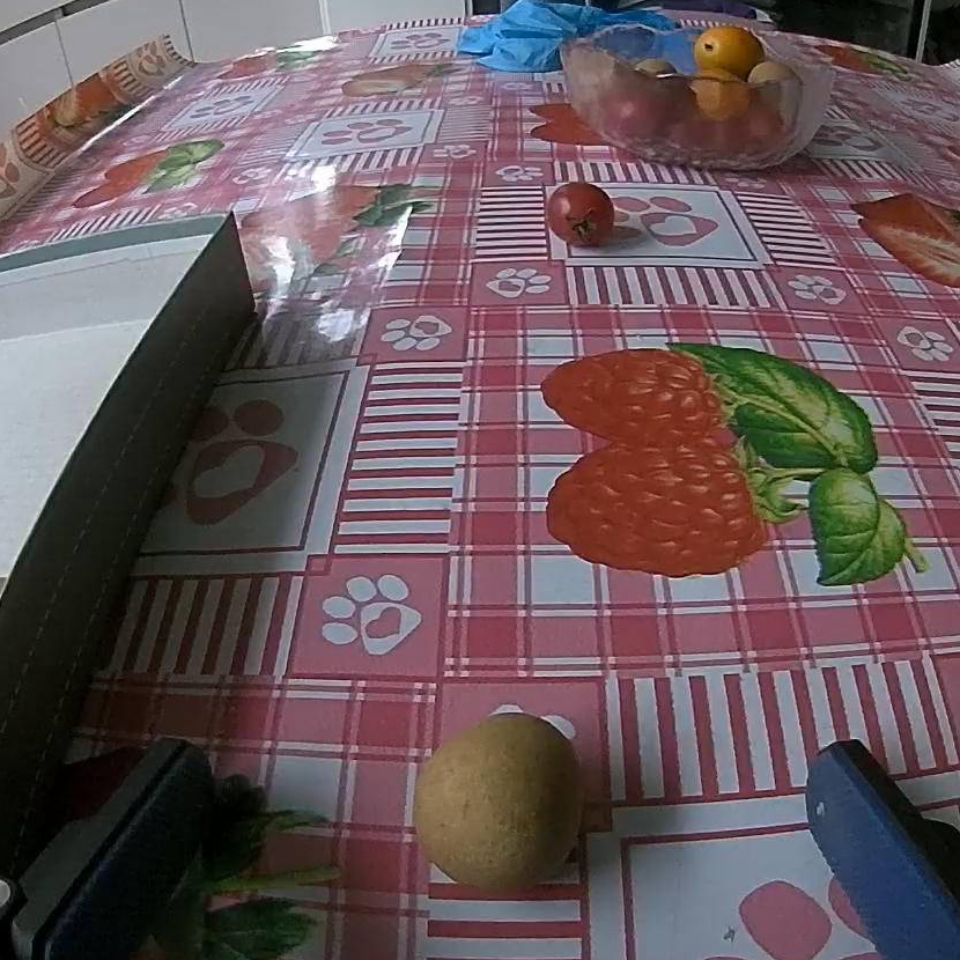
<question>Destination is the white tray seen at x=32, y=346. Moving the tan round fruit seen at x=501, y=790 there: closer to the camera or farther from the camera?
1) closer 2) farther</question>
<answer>2</answer>
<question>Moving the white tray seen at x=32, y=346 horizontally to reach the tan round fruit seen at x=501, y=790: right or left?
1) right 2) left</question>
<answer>1</answer>
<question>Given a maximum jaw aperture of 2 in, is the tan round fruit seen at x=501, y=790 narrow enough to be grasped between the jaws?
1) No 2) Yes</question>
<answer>2</answer>
